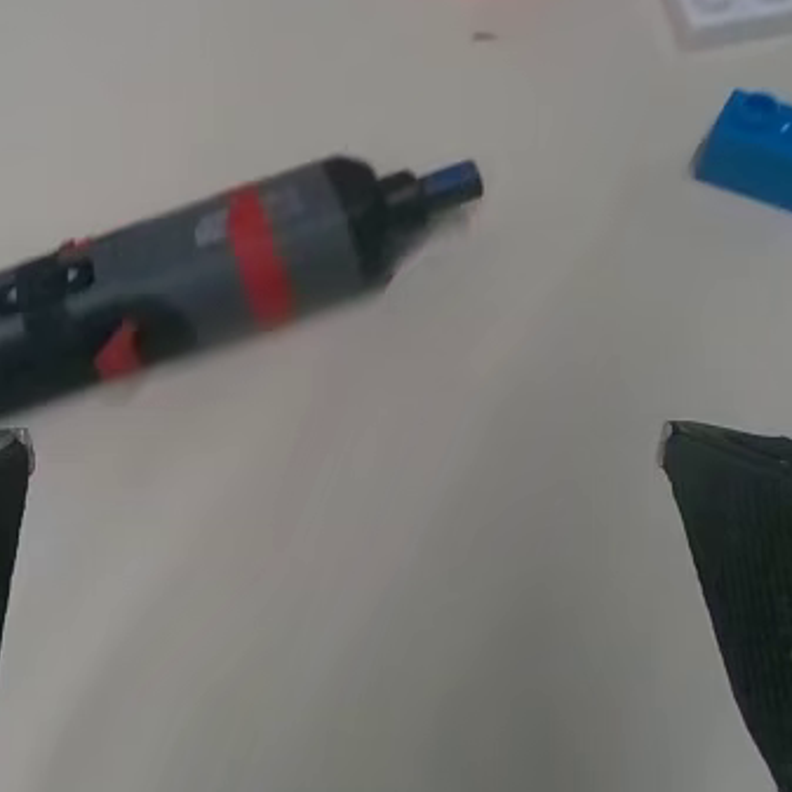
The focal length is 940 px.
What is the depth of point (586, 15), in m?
0.279
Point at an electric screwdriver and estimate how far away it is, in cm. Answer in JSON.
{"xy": [207, 273], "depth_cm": 21.8}
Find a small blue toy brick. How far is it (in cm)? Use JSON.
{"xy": [772, 151], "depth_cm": 22.6}
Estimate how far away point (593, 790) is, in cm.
17.0
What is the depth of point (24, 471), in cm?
10.1
